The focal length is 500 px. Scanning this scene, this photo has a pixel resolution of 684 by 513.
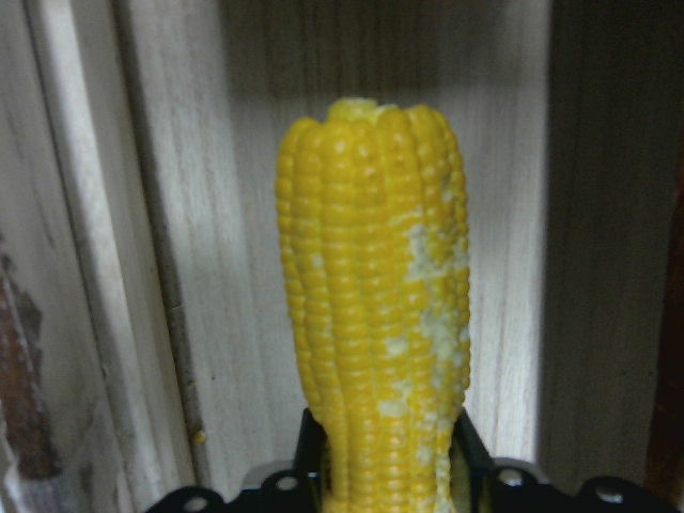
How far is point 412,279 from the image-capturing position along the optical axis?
114mm

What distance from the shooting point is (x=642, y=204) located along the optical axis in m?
0.193

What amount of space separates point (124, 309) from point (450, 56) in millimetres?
131

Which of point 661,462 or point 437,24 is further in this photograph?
point 437,24

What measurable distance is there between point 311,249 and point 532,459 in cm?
16.7

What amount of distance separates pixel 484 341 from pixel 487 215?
0.052 m

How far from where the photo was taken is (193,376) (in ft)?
0.610

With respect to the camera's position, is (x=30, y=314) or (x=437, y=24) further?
(x=437, y=24)

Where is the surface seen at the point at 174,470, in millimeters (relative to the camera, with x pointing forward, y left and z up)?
(159, 55, -68)

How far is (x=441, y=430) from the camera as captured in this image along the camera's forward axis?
5.11 inches

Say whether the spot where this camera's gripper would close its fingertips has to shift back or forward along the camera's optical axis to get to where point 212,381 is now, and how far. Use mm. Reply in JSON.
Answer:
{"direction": "forward", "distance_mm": 28}

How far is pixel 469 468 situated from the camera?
0.397ft

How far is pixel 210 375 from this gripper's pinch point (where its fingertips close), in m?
0.070

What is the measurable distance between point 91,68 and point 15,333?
0.067 m

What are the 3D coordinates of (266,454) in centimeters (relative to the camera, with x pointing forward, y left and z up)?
(20.0, 3.2, -7.9)

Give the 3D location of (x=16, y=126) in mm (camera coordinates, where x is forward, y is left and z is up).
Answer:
(97, 64, 26)

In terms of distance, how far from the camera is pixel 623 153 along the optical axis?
0.186m

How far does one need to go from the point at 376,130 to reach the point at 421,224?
23 mm

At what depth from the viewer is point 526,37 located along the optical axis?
171 mm

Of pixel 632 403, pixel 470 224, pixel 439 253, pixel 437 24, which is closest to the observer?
pixel 439 253

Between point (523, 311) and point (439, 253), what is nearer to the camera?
point (439, 253)

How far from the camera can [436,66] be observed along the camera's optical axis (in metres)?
0.170

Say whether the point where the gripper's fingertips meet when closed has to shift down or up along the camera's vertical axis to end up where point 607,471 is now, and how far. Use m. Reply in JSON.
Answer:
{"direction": "down", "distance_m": 0.040}

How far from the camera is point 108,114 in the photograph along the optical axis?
132 mm

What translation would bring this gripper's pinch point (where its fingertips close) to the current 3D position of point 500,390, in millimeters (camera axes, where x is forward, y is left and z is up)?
(48, -53, 2)

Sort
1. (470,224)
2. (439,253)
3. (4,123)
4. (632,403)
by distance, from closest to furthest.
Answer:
(4,123), (439,253), (470,224), (632,403)
